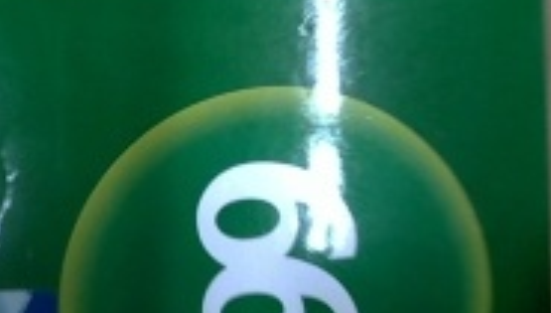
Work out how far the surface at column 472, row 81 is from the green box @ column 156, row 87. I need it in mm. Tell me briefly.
The distance is about 39 millimetres.
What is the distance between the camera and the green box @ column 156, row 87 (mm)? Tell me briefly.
It's about 77 millimetres away.
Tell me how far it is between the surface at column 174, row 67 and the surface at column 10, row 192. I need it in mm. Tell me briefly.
Just about 25 millimetres.
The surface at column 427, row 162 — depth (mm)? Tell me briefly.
Somewhere near 83 millimetres.
